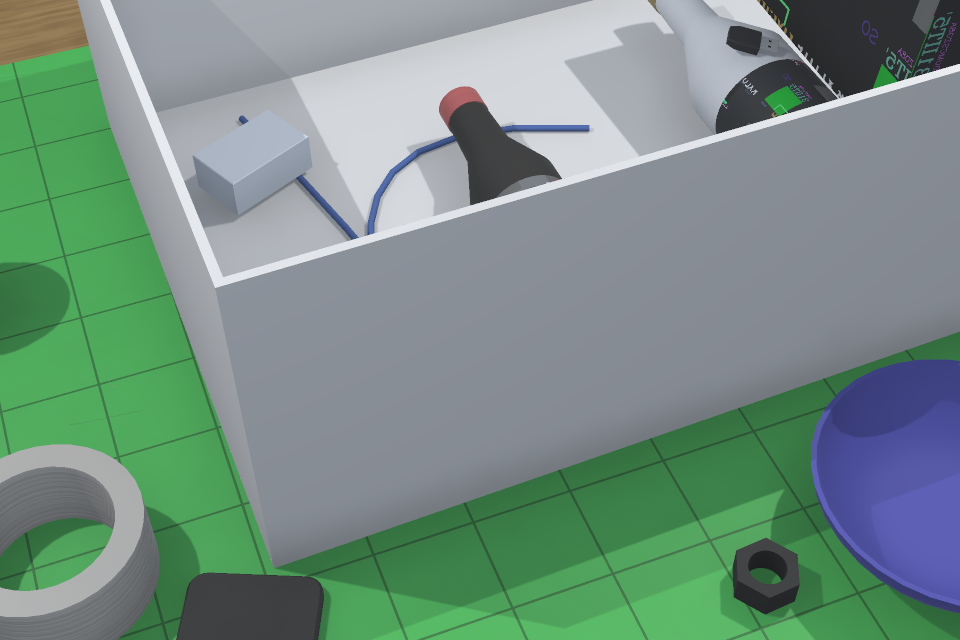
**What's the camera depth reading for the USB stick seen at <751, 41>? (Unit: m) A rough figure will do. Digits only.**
0.94

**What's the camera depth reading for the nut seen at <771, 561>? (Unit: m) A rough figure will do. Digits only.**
0.77

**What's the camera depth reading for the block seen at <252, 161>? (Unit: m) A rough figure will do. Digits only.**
0.94

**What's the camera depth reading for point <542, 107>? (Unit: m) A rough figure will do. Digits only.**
1.03

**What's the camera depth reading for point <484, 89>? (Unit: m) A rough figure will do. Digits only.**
1.04

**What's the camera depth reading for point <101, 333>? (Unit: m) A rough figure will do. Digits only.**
0.89

